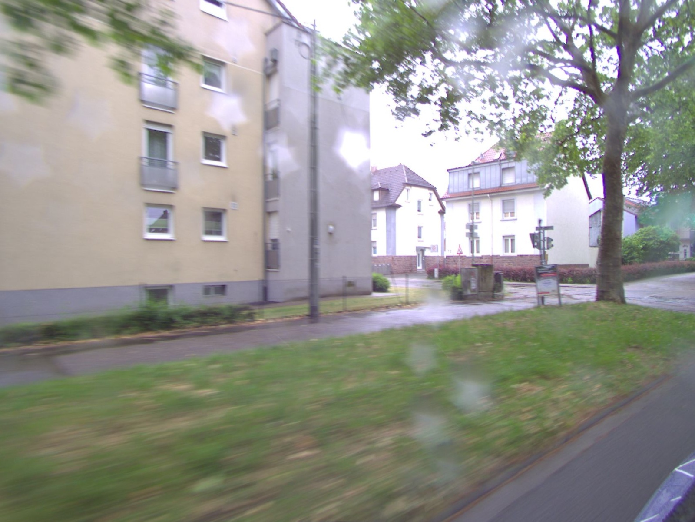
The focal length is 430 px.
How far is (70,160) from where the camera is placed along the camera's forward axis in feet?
42.8

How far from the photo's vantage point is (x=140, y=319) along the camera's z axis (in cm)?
974

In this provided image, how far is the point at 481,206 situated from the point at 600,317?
30.0 metres

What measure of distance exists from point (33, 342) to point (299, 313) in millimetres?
6367

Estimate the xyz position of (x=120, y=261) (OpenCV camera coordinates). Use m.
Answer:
(-7.39, 0.01, 13.98)

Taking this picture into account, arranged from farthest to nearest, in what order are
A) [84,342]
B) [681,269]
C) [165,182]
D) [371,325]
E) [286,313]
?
[681,269] → [165,182] → [286,313] → [371,325] → [84,342]

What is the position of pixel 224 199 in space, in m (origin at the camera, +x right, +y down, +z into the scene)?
(-4.70, -2.26, 16.36)

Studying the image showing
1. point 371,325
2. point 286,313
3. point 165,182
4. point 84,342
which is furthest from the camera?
point 165,182

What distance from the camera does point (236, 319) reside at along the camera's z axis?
1141cm

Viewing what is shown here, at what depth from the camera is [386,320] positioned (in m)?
11.2

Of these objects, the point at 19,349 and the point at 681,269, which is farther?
the point at 681,269

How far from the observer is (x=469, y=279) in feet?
56.6

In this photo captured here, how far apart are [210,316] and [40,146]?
7415 millimetres

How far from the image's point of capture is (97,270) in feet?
44.4

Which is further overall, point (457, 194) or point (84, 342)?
point (457, 194)

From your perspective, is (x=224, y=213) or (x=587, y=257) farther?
(x=587, y=257)

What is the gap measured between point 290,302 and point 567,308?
31.5 ft

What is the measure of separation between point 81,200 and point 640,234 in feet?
161

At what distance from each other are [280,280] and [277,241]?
4.97ft

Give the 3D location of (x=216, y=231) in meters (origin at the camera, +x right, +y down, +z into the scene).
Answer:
(-5.00, -1.08, 16.31)

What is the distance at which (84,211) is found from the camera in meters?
13.3

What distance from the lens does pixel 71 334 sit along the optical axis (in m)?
8.83

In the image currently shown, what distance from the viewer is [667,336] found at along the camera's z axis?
7554 mm
